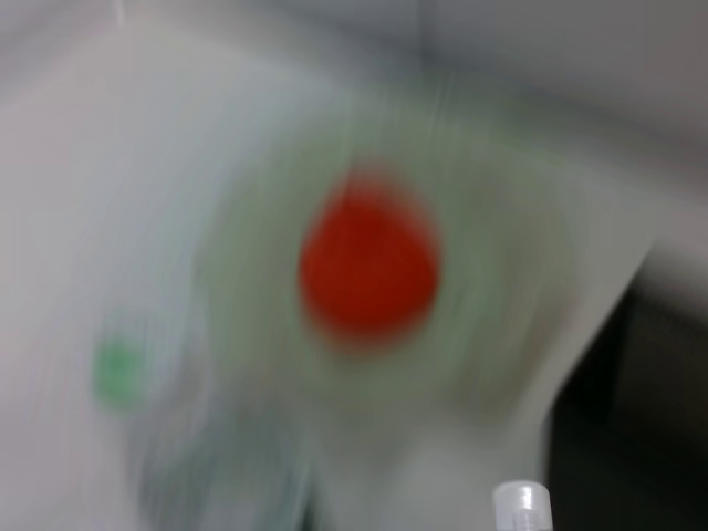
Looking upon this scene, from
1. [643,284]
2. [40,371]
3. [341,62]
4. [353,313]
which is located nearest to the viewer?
[643,284]

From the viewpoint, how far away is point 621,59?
0.461 m

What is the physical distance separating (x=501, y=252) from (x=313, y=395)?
0.475 feet

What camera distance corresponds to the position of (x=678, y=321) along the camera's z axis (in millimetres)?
262

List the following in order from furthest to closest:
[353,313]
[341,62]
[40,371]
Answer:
[341,62] → [40,371] → [353,313]

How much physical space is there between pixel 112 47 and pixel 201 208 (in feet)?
0.880

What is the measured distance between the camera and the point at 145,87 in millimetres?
611

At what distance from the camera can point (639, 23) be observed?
0.436 metres

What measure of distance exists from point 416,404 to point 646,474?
15.0 centimetres

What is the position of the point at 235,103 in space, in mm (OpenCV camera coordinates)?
(-107, -139, 570)

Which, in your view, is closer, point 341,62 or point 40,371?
point 40,371

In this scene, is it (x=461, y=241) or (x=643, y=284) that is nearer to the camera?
(x=643, y=284)

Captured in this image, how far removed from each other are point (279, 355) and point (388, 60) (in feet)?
0.998

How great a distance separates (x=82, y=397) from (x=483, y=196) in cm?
28.5

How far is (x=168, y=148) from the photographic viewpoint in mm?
553

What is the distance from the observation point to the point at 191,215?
0.500m

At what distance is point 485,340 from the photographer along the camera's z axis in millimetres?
382

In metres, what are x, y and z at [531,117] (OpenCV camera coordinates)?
(0.123, -0.108, 0.488)

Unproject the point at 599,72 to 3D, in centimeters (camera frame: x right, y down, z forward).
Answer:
(16.8, -13.8, 47.8)

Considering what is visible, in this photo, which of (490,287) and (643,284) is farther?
(490,287)

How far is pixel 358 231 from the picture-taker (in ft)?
1.207

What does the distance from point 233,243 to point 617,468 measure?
0.305m

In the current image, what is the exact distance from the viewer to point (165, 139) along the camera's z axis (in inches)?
22.08
